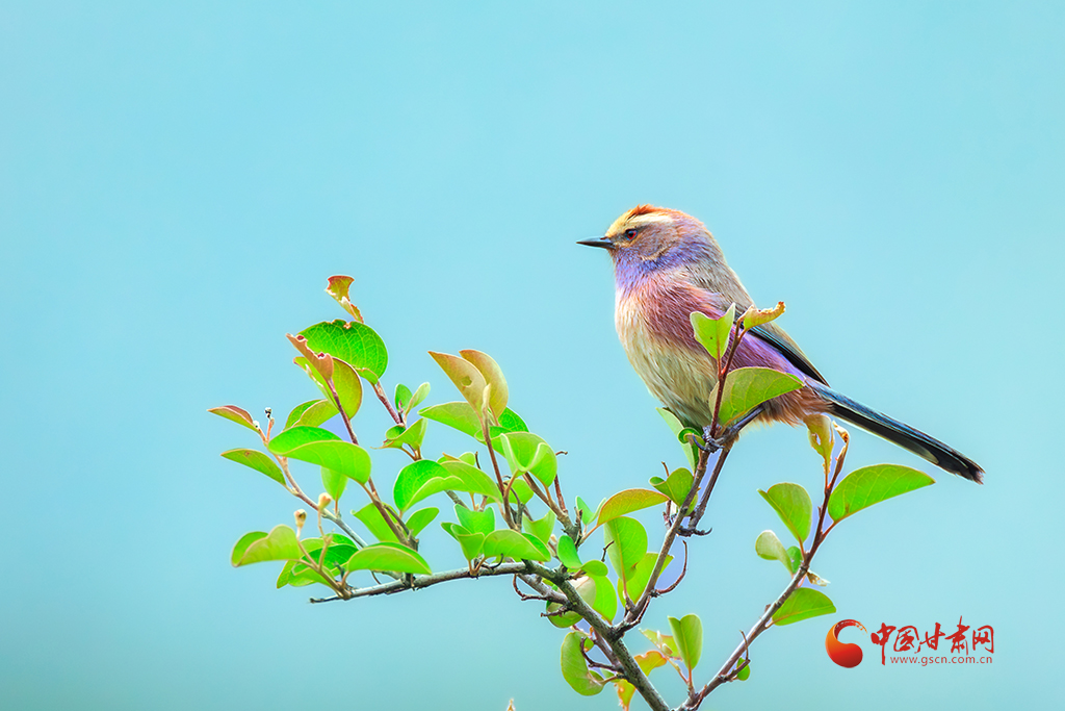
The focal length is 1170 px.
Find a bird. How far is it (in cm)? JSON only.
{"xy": [708, 287], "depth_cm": 27.8}
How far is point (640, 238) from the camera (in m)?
0.30
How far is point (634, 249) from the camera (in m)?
0.29
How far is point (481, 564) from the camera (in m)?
0.19
